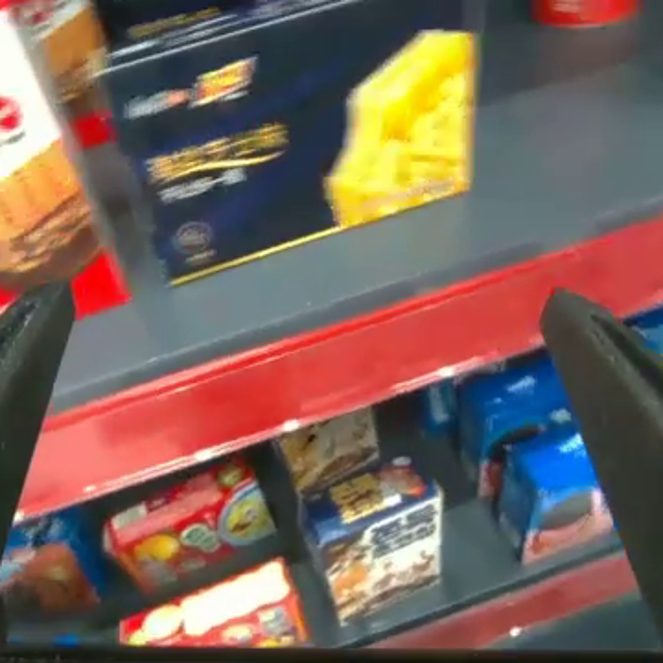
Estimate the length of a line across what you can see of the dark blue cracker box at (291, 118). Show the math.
True size ≈ 15.7 cm
Edges: (133, 169), (474, 60)
Size in pixels = √((474 − 133)² + (169 − 60)²) = 358 px
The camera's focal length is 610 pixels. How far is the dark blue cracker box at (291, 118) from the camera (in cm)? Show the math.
Distance = focal length × true size / size in pixels = 610 × 15.7 / 358 = 26.8 cm
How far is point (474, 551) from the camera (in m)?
0.58
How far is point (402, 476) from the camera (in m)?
0.51
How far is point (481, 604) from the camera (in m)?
0.58
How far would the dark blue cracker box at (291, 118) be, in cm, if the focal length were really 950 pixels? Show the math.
Distance = focal length × true size / size in pixels = 950 × 15.7 / 358 = 41.7 cm
